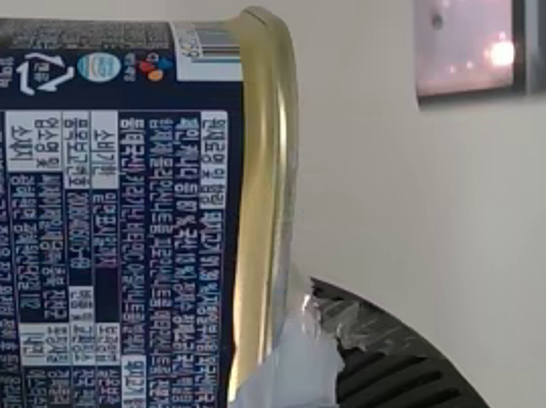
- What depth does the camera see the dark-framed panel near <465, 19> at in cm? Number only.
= 27.6
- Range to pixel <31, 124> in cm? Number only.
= 9.1
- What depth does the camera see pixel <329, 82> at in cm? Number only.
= 26.6
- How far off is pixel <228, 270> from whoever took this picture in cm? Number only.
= 10.0
